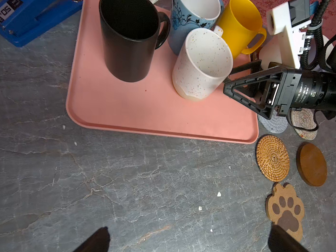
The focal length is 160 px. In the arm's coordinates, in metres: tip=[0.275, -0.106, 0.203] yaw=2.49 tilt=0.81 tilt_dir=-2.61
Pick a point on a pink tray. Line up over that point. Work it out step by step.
Pink tray: at (159, 112)
Spot straight below the gripper: (143, 207)
Gap right in the image ≈ 0.020 m
Gap up in the image ≈ 0.162 m
Image right, in the arm's axes = (cos(yaw), sin(yaw)) = (cos(2.49), sin(2.49)) = (-0.795, 0.606)
Image up, in the arm's axes = (-sin(yaw), cos(yaw)) = (-0.606, -0.795)
Move = gap right × image right + gap up × image up = 0.020 × (-0.795, 0.606) + 0.162 × (-0.606, -0.795) = (-0.114, -0.117) m
Target = tip + move = (0.275, -0.106) + (-0.114, -0.117) = (0.161, -0.223) m
Length of the move = √((-0.114)² + (-0.117)²) = 0.163 m
Lined up to begin with (within 0.02 m)? 0.163 ≥ 0.02, so no
